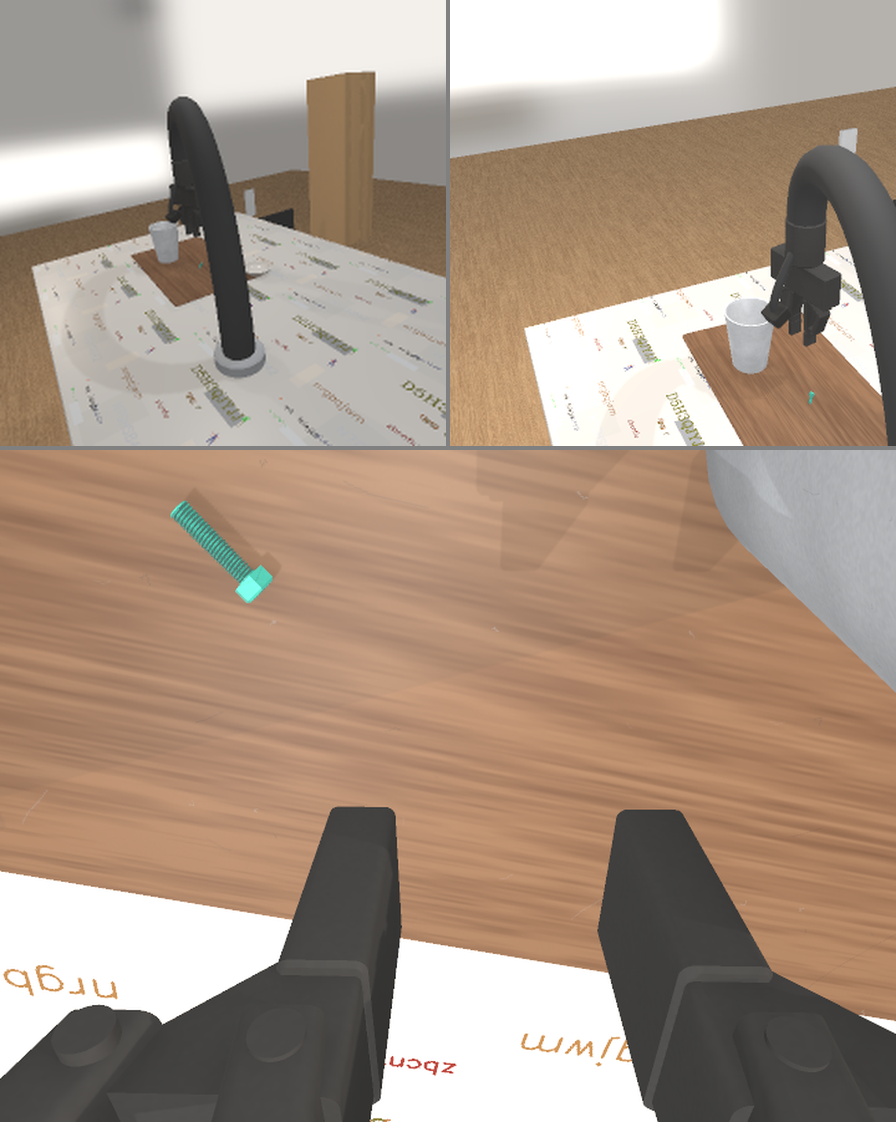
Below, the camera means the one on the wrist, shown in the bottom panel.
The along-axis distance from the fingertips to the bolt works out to 7 cm.
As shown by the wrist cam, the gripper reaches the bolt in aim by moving up.
